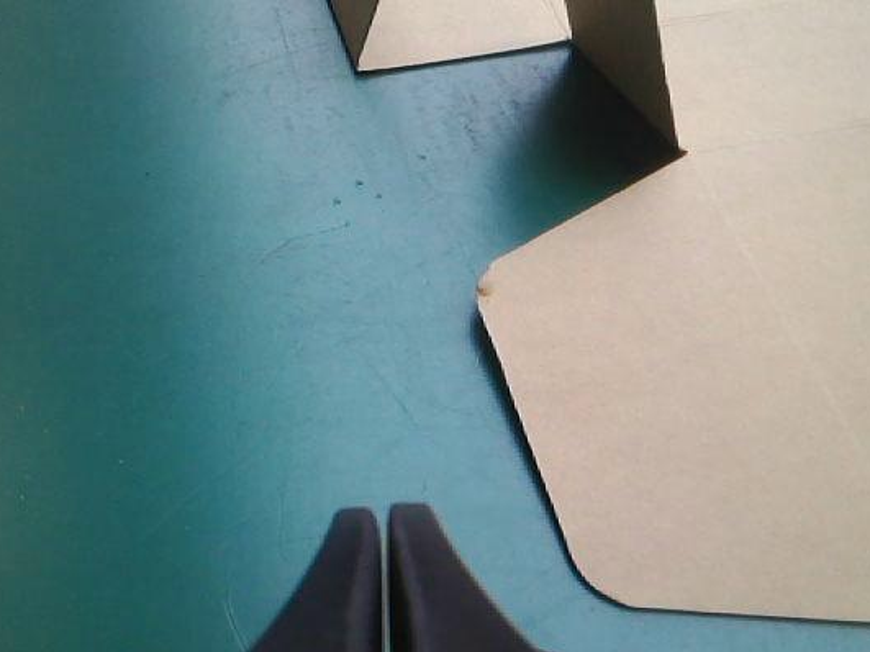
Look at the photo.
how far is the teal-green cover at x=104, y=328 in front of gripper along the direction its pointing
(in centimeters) 17.4
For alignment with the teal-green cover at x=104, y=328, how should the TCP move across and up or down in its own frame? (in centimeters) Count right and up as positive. -9.7, -2.3
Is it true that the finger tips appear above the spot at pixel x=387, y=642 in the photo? yes
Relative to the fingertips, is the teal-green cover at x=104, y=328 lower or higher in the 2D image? higher
